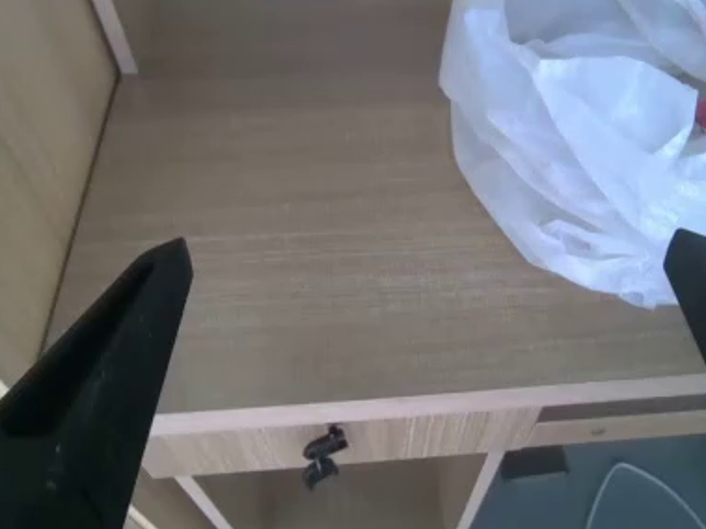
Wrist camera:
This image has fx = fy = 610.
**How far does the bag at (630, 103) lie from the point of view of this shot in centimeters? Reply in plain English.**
The distance between the camera and the bag at (630, 103) comes out to 31.6 cm.

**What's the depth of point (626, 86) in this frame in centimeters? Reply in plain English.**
The image puts point (626, 86) at a depth of 31.6 cm.

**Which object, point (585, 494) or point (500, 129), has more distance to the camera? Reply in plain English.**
Between point (585, 494) and point (500, 129), the one lying at greater depth is point (585, 494).

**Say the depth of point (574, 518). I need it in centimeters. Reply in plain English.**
The estimated depth of point (574, 518) from the camera is 92.0 cm.

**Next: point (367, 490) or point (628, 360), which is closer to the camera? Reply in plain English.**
Comparing how far point (367, 490) and point (628, 360) are from the camera, the nearer is point (628, 360).

